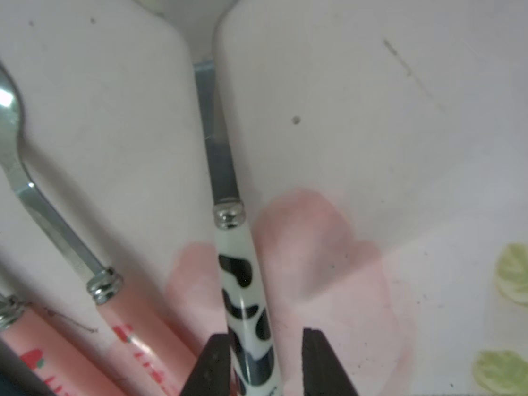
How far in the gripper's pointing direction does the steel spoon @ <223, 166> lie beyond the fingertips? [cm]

1.6cm

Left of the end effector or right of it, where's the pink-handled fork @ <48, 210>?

left

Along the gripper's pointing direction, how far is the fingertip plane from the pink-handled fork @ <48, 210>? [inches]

0.5in

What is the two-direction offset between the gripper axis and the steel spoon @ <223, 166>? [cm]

left 1.1cm, then up 5.0cm

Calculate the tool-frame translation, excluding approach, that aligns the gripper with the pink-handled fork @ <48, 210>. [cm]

left 6.2cm, then up 3.7cm

